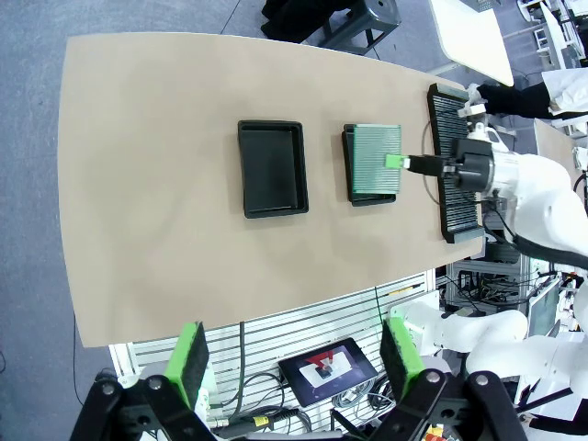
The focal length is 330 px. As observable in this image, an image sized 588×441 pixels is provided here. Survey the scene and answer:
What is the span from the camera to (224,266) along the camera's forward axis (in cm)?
62.8

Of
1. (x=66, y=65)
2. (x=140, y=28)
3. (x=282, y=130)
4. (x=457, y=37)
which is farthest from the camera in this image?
(x=140, y=28)

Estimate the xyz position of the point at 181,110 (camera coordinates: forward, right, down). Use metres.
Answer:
(0.579, -0.213, -0.217)

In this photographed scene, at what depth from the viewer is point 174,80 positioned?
0.57 m

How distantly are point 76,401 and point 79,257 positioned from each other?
1.23 meters

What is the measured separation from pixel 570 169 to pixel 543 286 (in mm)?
849

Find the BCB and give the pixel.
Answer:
[376, 159]

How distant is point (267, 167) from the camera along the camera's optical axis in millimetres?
665

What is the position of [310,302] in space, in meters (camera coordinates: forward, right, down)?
(0.720, 0.036, 0.171)

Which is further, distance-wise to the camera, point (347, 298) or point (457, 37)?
point (457, 37)

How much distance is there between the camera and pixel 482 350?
72.7 cm

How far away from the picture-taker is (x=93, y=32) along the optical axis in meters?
1.15

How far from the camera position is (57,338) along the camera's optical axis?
3.788 feet

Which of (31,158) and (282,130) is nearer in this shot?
(282,130)

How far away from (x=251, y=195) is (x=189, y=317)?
26.8cm

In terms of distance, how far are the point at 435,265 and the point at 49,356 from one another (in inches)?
63.91

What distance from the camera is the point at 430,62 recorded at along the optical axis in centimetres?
220.0

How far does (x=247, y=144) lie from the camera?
0.64 meters
